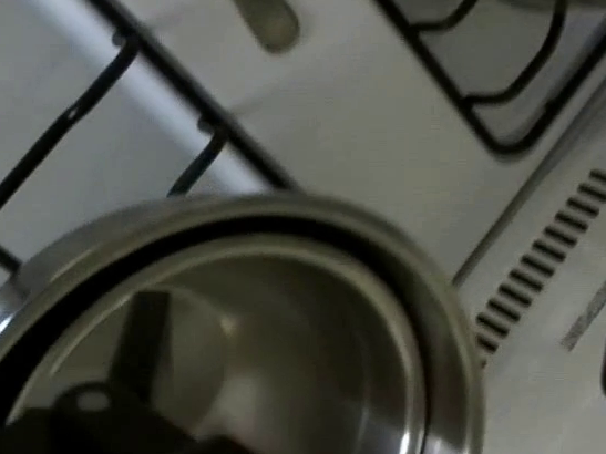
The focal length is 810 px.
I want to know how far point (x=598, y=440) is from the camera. I'd say 44.9 cm.
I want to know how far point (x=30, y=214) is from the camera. I'd say 37.7 cm.
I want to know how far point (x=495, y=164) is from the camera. I'd say 49.9 cm.
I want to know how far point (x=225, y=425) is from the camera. I'd say 31.2 cm.
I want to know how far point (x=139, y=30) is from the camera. I'd say 36.5 cm.
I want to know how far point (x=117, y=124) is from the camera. I'd say 38.9 cm.
